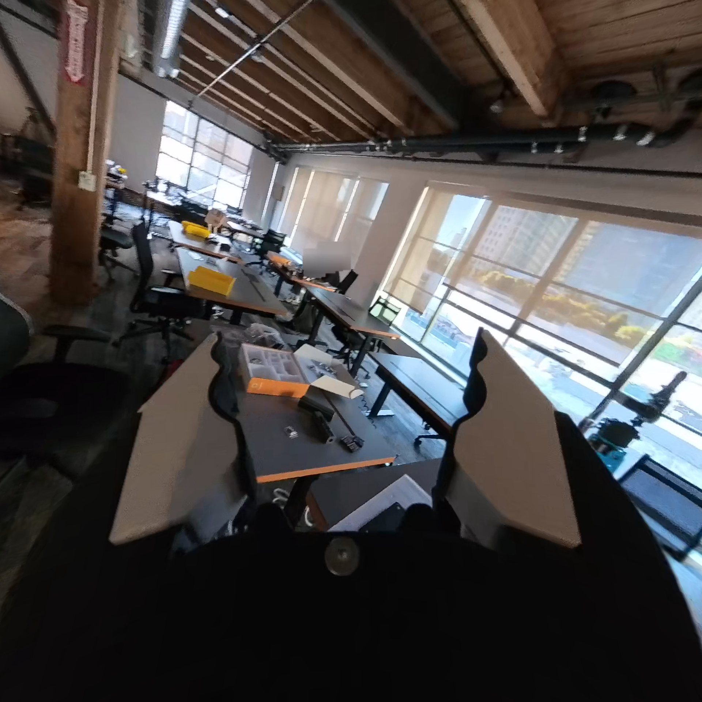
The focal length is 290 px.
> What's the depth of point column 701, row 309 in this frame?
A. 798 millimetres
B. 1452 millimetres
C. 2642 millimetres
C. 2642 millimetres
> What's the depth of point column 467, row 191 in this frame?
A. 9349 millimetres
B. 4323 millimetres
B. 4323 millimetres
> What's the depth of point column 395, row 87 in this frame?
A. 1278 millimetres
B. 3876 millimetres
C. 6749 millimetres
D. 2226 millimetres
B. 3876 millimetres
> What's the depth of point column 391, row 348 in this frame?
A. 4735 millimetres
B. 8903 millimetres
A. 4735 millimetres
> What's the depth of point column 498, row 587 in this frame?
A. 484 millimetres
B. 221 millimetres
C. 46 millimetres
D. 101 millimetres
C. 46 millimetres
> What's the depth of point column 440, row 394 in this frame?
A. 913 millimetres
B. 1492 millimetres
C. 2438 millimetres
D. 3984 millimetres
C. 2438 millimetres
